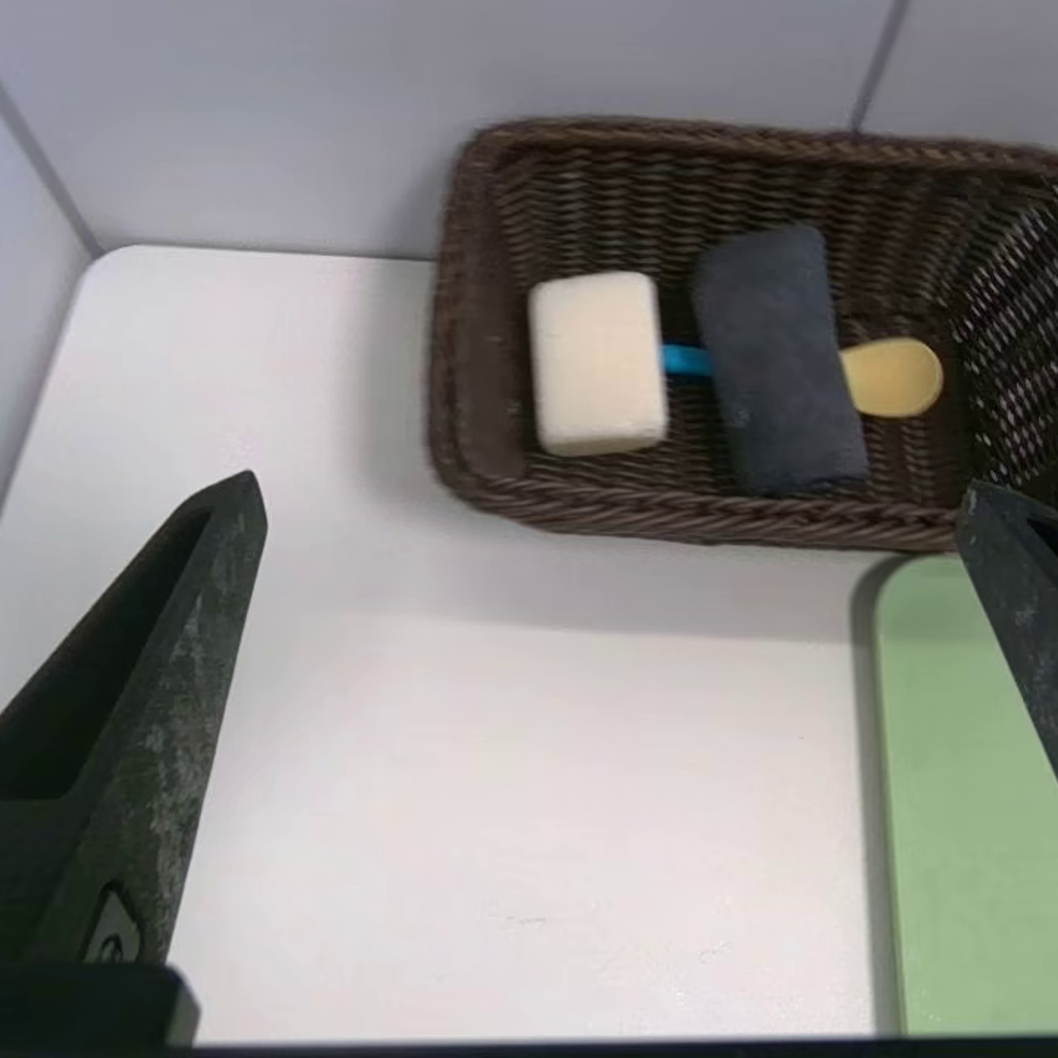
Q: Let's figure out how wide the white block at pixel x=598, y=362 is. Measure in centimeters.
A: 6.4 cm
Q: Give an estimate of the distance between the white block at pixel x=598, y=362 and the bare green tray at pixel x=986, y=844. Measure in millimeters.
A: 277 mm
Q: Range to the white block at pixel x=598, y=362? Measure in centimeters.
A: 46.0 cm
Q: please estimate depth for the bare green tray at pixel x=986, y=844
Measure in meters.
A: 0.404 m
